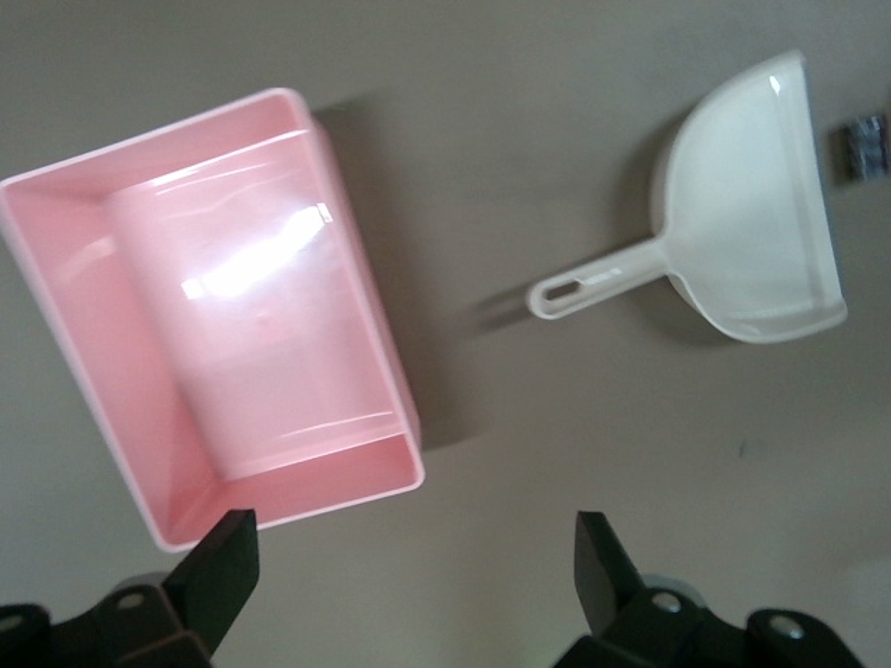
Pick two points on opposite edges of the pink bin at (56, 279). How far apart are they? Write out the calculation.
True size ≈ 32.6 cm
Edge pixels: (147, 134), (280, 524)
Size in the image = √((280 - 147)² + (524 - 134)²) = 412 px
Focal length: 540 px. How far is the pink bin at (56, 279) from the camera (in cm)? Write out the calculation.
Depth = focal length · true size / size in the image = 540 · 32.6 / 412 = 42.7 cm
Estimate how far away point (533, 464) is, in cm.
54.7
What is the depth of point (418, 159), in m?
0.481
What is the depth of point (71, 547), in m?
0.573
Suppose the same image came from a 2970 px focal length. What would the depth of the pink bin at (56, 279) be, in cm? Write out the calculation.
Depth = focal length · true size / size in the image = 2970 · 32.6 / 412 = 235.0 cm
